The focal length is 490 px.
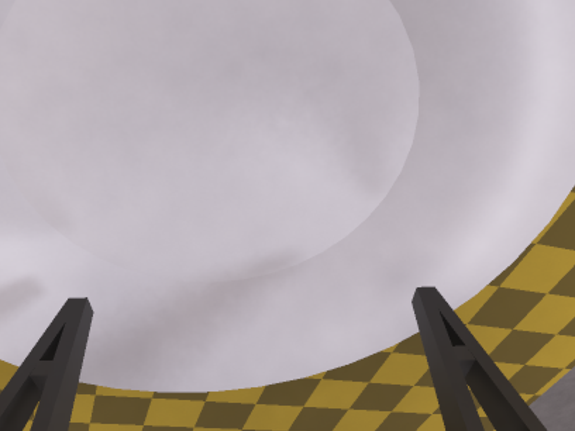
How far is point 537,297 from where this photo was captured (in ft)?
0.544

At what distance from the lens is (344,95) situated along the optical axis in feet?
0.333

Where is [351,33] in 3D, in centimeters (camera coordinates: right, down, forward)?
(1.2, -3.5, 9.3)

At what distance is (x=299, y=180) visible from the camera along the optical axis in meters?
0.114

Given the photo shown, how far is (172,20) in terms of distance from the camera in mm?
86

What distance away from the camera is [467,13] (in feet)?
0.290

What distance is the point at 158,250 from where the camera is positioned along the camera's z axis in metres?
0.122

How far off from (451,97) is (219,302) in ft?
0.256

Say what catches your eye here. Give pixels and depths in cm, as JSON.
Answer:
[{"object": "plate", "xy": [207, 93], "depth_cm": 9.7}]

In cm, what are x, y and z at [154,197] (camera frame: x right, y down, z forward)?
(-3.1, -0.4, 11.2)

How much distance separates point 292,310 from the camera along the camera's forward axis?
0.137 m

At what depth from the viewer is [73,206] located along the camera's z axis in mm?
110
